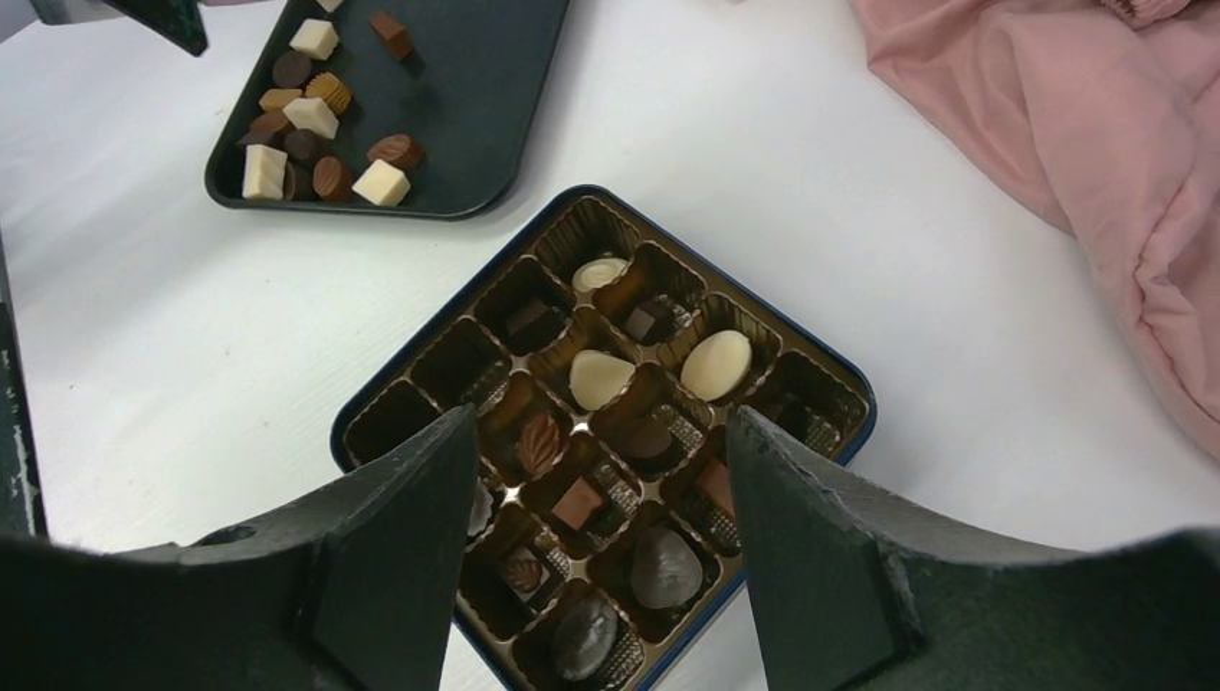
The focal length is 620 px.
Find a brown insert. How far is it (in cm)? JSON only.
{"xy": [459, 370], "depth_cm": 31.8}
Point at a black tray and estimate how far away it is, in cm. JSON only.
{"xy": [455, 97], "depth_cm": 43.6}
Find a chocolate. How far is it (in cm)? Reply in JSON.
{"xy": [294, 65], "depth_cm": 46.3}
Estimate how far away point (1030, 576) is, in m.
0.043
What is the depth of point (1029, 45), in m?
0.298
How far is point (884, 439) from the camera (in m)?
0.288
